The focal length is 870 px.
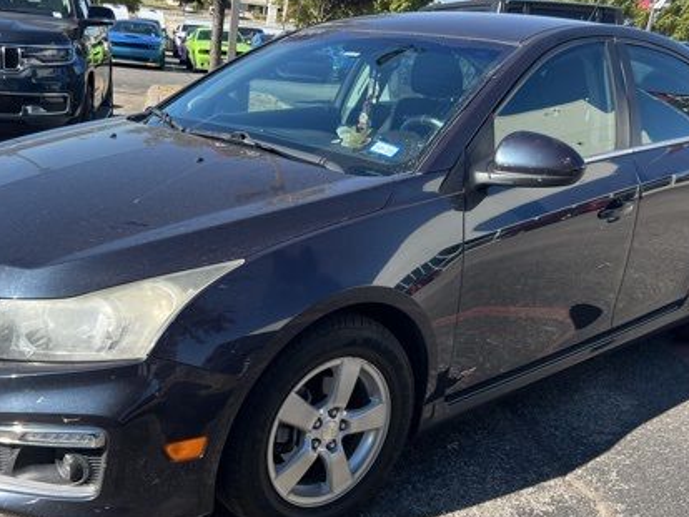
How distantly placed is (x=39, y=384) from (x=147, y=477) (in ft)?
1.28

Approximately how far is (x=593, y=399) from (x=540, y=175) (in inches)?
63.1

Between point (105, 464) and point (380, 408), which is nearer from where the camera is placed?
point (105, 464)

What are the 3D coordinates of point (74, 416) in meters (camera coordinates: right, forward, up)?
(-0.71, 2.24, -0.41)

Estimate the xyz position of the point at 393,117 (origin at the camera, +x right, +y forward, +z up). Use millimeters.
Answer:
(182, 3319, 527)

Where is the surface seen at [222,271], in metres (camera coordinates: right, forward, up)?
(-0.34, 2.39, -0.04)

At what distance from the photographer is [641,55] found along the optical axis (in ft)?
13.5

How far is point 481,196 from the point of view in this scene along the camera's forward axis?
3093mm

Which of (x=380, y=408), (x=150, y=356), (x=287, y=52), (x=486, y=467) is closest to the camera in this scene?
(x=150, y=356)

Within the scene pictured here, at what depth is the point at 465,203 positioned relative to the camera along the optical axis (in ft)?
9.94

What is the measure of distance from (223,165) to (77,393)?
110 cm

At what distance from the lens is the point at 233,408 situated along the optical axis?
240cm

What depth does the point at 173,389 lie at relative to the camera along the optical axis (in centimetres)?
229

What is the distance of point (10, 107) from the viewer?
6992 millimetres

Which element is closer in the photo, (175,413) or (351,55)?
(175,413)

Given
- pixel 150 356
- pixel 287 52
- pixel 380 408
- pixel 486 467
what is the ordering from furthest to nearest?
pixel 287 52 → pixel 486 467 → pixel 380 408 → pixel 150 356

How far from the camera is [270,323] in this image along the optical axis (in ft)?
7.93

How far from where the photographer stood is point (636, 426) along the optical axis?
398cm

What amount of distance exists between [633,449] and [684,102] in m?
1.77

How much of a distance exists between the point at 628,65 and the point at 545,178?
1217mm

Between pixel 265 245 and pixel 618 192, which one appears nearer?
pixel 265 245

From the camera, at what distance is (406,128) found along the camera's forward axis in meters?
3.23

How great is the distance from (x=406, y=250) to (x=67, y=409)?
3.84ft
